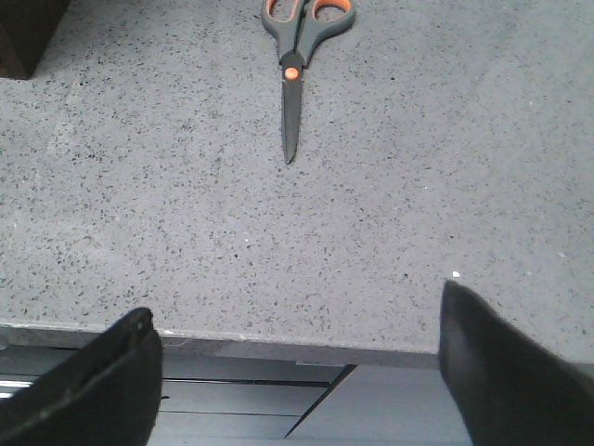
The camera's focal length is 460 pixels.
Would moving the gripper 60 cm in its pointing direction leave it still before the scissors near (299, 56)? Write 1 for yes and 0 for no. 0
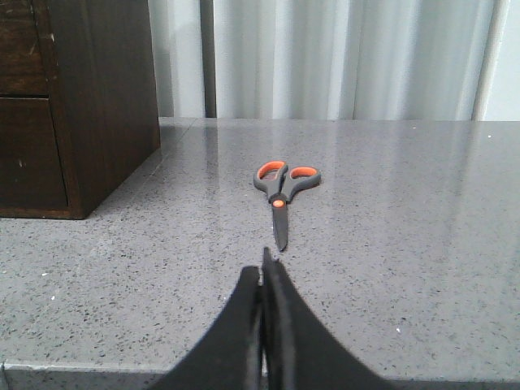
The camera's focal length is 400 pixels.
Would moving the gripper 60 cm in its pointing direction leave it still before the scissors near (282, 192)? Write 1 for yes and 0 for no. 0
